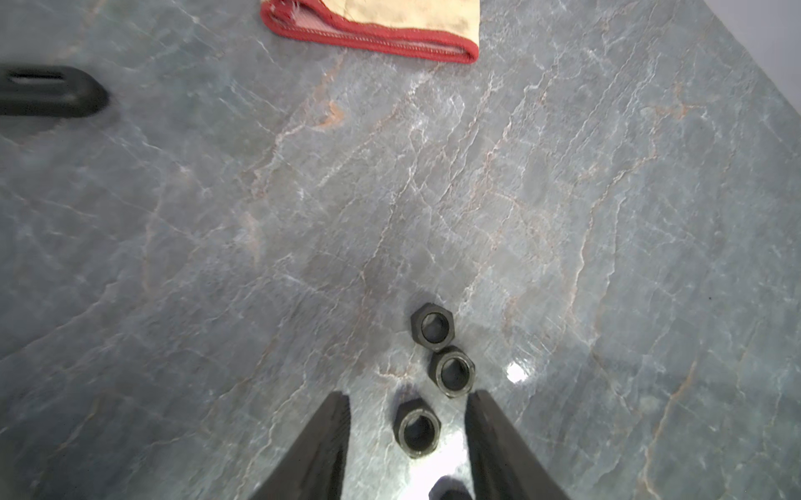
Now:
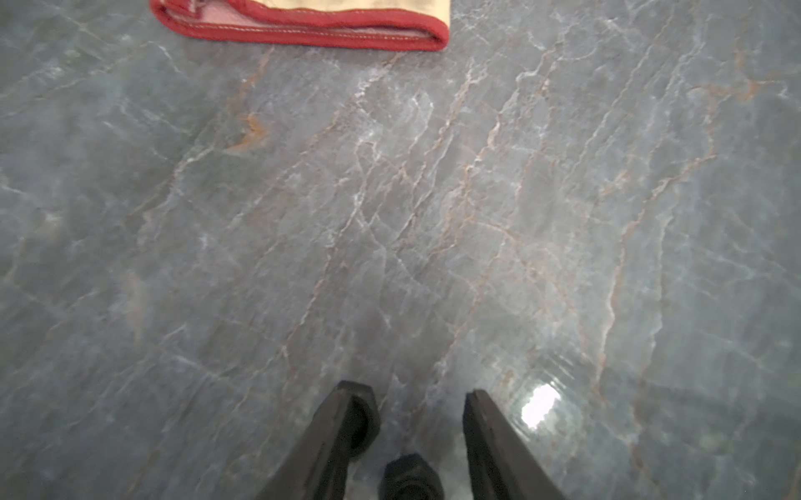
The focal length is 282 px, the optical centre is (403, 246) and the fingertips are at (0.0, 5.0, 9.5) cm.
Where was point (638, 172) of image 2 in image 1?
[605, 164]
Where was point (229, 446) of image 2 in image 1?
[326, 337]
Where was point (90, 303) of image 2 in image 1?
[219, 235]
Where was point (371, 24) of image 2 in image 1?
[423, 40]
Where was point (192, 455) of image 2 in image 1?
[300, 343]
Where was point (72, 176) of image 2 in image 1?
[197, 139]
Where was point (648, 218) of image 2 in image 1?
[609, 197]
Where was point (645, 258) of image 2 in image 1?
[606, 224]
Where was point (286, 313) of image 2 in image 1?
[363, 248]
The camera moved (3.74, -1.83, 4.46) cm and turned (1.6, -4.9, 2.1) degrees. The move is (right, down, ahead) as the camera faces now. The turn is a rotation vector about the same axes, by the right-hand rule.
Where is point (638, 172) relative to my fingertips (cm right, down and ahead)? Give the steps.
Match in image 1: (605, 164)
Lens distortion: small, but non-square pixels can throw off triangulation
Estimated depth ~ 13.6 cm
Right of the camera ~ 11.4 cm
Down from the camera ~ -3.3 cm
From the fingertips = (right, down, depth) - fingertips = (11.4, -3.3, 13.6) - (0.0, 5.0, 9.5) = (11.4, -8.3, 4.1) cm
Between the fingers? no
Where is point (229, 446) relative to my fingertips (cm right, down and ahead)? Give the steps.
Match in image 1: (326, 337)
Lens distortion: small
Without the rotation = (326, 337) rotated by (-1.6, 4.9, -2.1) degrees = (354, 346)
Parallax in x = 354 - 229 = 125 px
Pixels from centre = 354 - 403 = -49 px
Depth = (focal length * move right - pixels from centre * move ahead) / parallax = (282 * 3.74 - (-49) * 4.46) / 125 = (1054.68 - (-218.54)) / 125 = 1273.22 / 125 = 10.2 cm
Right of the camera ~ -6.3 cm
Down from the camera ~ 6.8 cm
From the fingertips = (right, down, depth) - fingertips = (-6.3, 6.8, 10.2) - (0.0, 5.0, 9.5) = (-6.3, 1.8, 0.7) cm
Between the fingers? no
